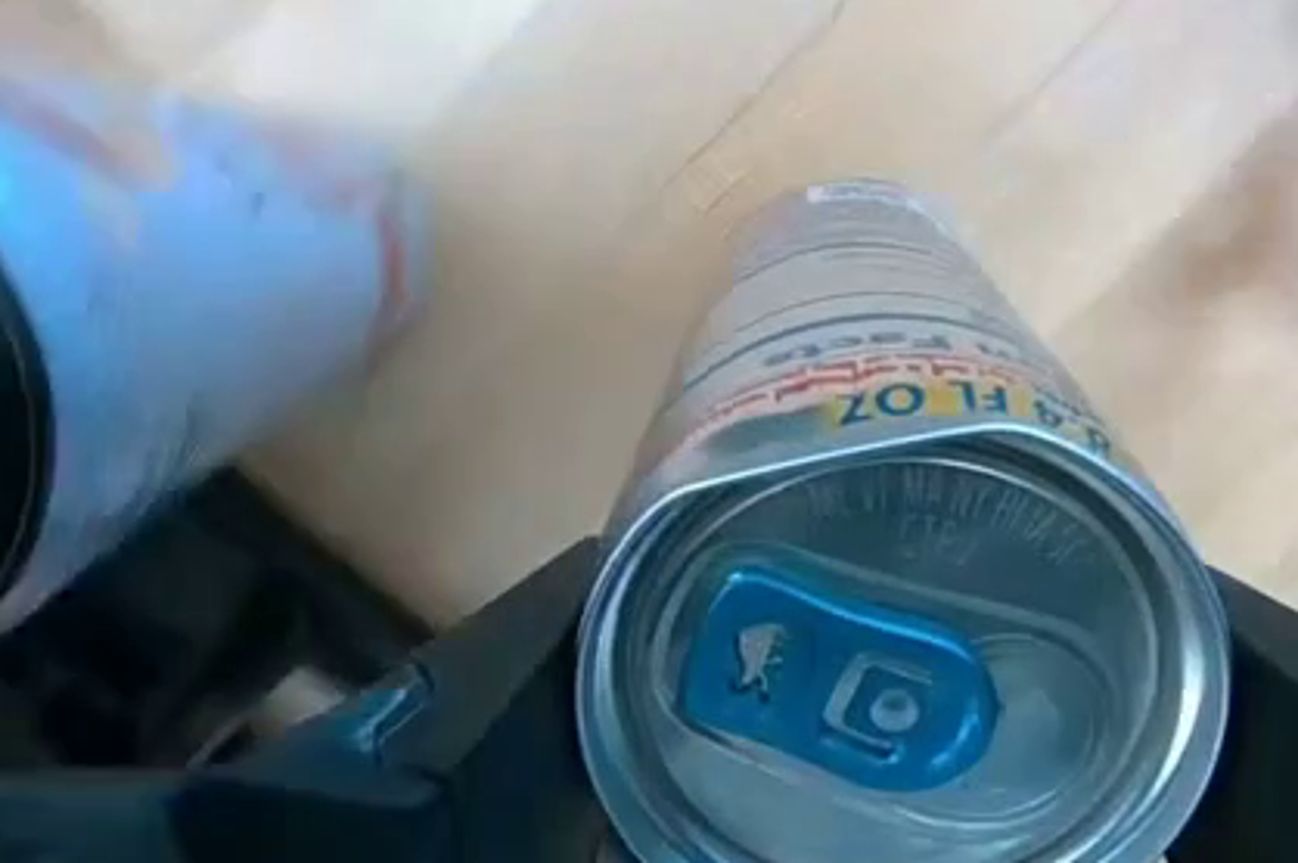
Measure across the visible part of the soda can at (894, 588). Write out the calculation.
Actual size ≈ 5.1 cm
Edges: (611, 815), (1101, 423)
Size in pixels = √((1101 − 611)² + (815 − 423)²) = 628 px
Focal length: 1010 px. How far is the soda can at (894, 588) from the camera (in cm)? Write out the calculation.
Depth = focal length × actual size / size in pixels = 1010 × 5.1 / 628 = 8.2 cm
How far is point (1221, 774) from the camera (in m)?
0.082
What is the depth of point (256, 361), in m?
0.122
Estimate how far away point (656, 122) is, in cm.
22.8
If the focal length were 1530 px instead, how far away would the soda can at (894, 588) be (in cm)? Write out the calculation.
Depth = focal length × actual size / size in pixels = 1530 × 5.1 / 628 = 12.4 cm
